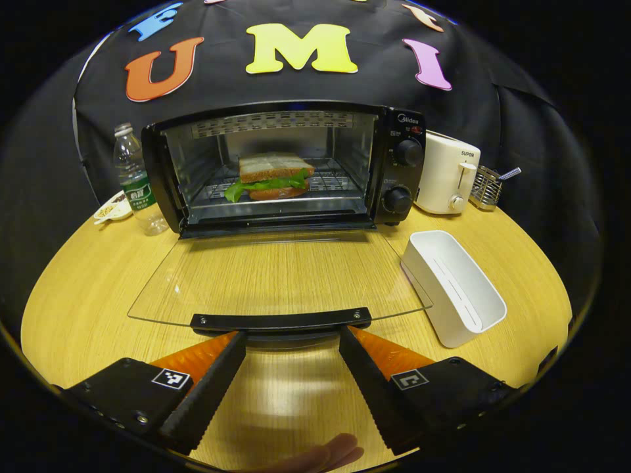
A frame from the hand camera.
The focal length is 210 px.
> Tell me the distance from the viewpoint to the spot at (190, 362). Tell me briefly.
I'd say 78 mm.
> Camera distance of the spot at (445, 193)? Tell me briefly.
About 297 mm from the camera.
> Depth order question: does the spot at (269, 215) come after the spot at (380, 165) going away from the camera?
Yep.
